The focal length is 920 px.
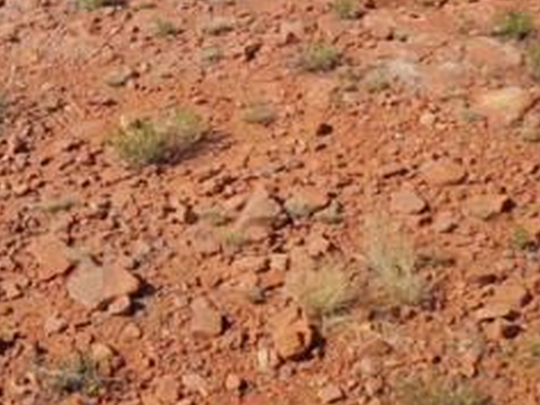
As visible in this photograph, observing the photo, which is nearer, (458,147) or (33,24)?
(458,147)

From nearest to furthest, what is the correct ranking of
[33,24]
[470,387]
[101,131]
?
[470,387]
[101,131]
[33,24]

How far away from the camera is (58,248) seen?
4095 millimetres

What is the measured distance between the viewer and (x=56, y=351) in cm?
363

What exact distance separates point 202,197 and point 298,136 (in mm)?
681

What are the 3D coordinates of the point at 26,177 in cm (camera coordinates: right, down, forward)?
(-122, -12, 450)

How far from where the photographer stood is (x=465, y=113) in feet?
15.9

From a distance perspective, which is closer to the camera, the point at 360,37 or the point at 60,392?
the point at 60,392

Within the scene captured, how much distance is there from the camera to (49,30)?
5.64 metres

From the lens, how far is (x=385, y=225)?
417 cm

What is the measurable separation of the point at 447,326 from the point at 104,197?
1681mm

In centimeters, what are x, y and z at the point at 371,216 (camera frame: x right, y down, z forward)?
(45, 6, 424)

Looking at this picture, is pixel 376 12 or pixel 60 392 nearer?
pixel 60 392

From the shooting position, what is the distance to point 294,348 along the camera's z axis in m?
3.60

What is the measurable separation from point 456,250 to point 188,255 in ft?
3.74

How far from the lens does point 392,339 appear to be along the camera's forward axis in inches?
145

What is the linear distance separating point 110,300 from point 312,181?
118cm

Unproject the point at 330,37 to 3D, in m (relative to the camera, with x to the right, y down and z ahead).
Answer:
(0.35, -0.98, 5.50)

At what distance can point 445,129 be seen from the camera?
4.76 m

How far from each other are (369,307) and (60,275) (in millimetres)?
1321

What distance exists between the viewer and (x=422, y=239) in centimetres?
413

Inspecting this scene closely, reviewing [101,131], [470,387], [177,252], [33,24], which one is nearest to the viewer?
[470,387]

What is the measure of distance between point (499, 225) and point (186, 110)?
1663 millimetres
